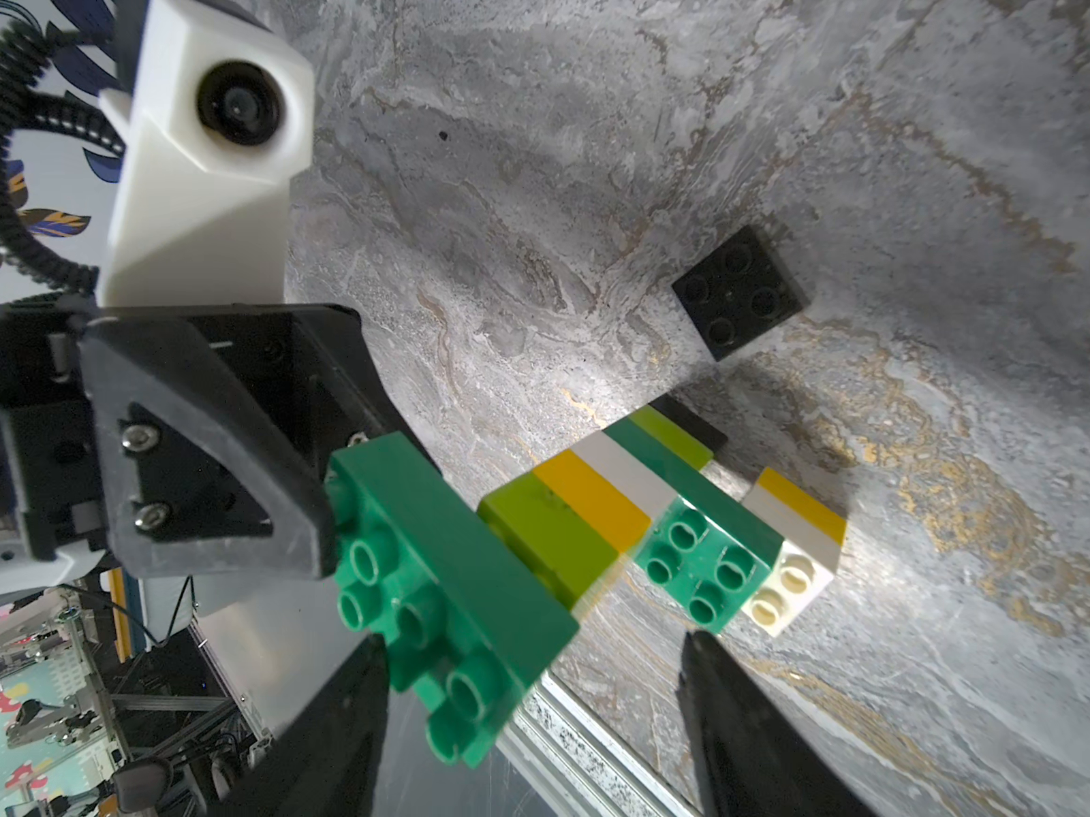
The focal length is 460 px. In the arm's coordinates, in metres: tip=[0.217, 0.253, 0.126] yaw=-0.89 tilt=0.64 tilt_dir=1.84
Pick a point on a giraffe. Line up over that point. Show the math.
Giraffe: pixel (589, 495)
Spot straight below the gripper: (546, 659)
Offset right in the picture ≈ -0.010 m (measured parallel to the ground, though from here the point appears right of the landing spot)
Offset up in the picture ≈ 0.020 m
Picture right, in the arm's axes = (cos(yaw), sin(yaw)) = (cos(-0.89), sin(-0.89)) = (0.629, -0.777)
Picture up, in the arm's axes = (-sin(yaw), cos(yaw)) = (0.777, 0.629)
Move = offset right * picture right + offset up * picture up = -0.010 * (0.629, -0.777) + 0.020 * (0.777, 0.629) = (0.009, 0.020) m
Goal = tip + move = (0.217, 0.253) + (0.009, 0.020) = (0.226, 0.273) m
Length of the move = sqrt(0.009^2 + 0.020^2) = 0.022 m
Lined up to begin with (within 0.02 m)? 0.022 >= 0.02, so no
